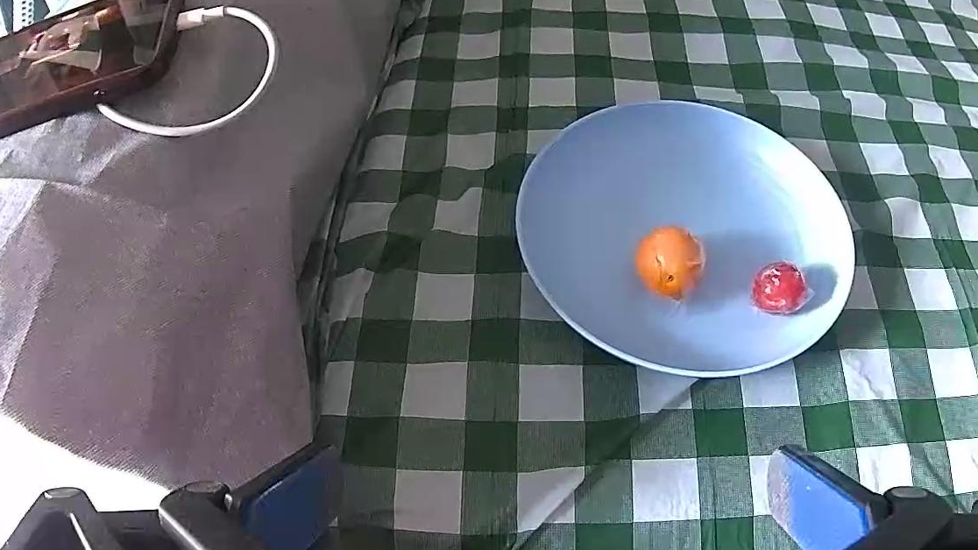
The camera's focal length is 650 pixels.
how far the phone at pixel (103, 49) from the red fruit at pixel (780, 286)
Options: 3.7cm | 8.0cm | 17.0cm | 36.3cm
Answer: 36.3cm
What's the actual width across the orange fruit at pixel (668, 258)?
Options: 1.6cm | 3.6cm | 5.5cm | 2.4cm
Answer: 3.6cm
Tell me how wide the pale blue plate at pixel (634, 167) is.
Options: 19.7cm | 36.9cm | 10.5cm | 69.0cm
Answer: 19.7cm
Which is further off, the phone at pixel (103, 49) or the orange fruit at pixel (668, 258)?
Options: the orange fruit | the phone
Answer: the orange fruit
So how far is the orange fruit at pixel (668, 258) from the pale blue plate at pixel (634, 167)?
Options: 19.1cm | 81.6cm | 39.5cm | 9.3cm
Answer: 9.3cm
